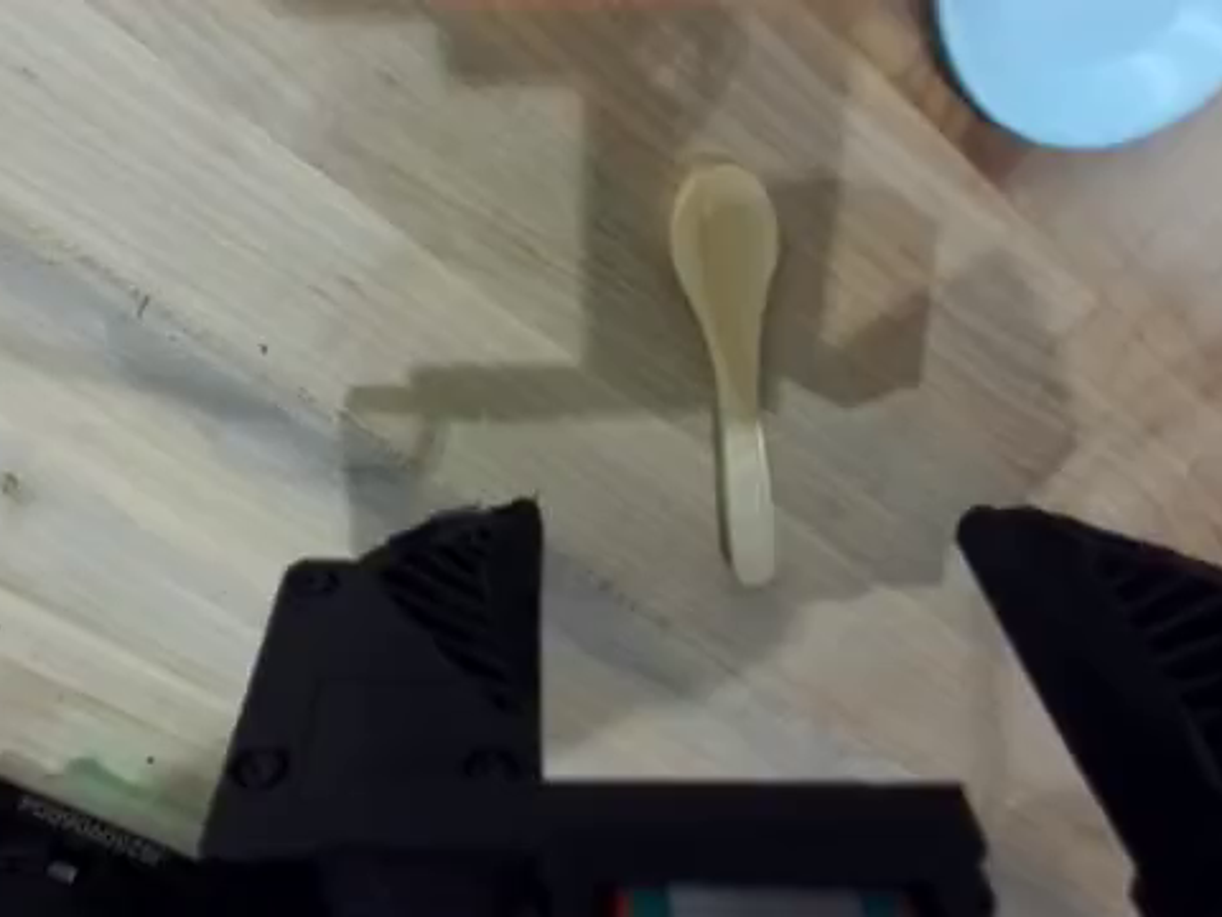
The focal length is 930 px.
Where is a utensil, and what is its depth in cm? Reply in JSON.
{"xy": [731, 360], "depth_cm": 23.0}
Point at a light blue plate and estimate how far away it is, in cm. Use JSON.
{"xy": [1101, 39], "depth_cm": 20.2}
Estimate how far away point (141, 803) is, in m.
0.275
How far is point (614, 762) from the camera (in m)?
0.284
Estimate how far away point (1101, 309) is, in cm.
23.5
